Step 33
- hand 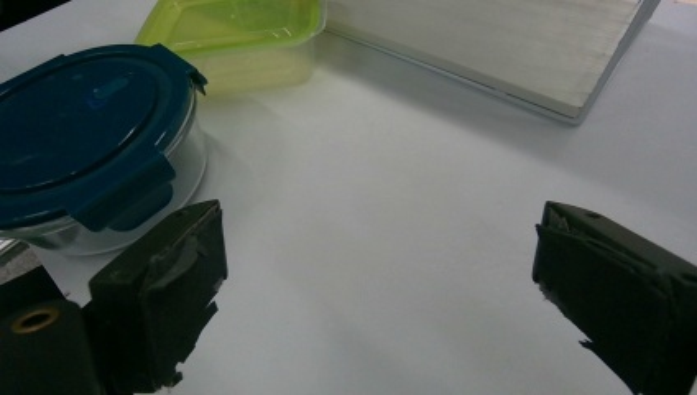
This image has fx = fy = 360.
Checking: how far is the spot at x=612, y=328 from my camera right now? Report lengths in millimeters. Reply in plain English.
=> The spot at x=612, y=328 appears at a camera distance of 67 mm.
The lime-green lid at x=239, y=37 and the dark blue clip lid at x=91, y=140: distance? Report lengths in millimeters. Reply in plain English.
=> Going straight from the lime-green lid at x=239, y=37 to the dark blue clip lid at x=91, y=140 covers 137 mm.
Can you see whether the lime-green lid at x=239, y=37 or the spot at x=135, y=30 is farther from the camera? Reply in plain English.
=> When the lime-green lid at x=239, y=37 and the spot at x=135, y=30 are compared by camera distance, the farther is the spot at x=135, y=30.
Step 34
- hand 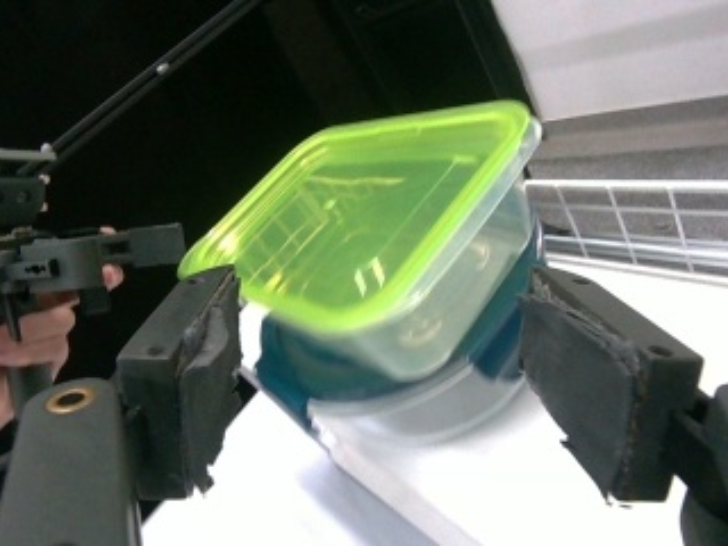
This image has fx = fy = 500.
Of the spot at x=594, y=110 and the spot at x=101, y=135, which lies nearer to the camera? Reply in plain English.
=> Between the spot at x=594, y=110 and the spot at x=101, y=135, the one more in the foreground is the spot at x=101, y=135.
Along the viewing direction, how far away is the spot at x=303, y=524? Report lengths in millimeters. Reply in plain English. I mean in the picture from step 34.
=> The camera sees the spot at x=303, y=524 at a depth of 489 mm.
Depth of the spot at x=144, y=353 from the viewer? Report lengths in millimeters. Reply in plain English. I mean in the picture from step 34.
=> Judging by eye, the spot at x=144, y=353 is 68 mm from the camera.
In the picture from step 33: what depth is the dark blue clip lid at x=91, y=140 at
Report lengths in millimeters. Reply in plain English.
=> Measured from the camera, the dark blue clip lid at x=91, y=140 is 193 mm away.
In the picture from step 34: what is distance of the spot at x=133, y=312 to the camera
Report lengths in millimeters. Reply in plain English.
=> The depth at the spot at x=133, y=312 is 1154 mm.
